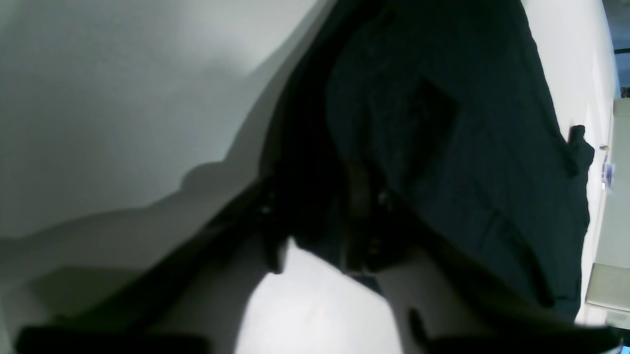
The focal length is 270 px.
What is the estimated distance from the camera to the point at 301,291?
0.415 ft

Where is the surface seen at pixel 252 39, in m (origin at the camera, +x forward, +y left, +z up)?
(0.114, 0.029, 0.060)

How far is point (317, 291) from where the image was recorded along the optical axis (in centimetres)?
13.1

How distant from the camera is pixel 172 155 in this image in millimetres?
95

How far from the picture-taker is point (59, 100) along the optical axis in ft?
0.255

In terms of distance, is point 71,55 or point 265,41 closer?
point 71,55

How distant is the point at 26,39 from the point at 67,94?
1.7 cm

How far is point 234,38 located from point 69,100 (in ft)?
0.199

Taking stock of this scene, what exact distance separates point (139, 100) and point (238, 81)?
0.122 ft

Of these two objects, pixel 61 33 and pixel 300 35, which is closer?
pixel 61 33

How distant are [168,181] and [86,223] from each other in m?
0.025

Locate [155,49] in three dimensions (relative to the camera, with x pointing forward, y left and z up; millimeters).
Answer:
(92, 57, 45)

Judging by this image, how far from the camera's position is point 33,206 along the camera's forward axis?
2.92 inches

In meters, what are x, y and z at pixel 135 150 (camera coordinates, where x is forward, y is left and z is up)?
(0.088, 0.061, 0.010)

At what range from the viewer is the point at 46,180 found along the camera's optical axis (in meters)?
0.076

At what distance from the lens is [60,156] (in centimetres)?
7.8

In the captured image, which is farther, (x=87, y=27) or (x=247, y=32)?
(x=247, y=32)

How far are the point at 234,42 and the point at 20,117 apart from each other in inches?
2.83

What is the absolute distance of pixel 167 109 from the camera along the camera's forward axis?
94 mm

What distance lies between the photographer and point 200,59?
101mm

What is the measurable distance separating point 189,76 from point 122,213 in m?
0.053
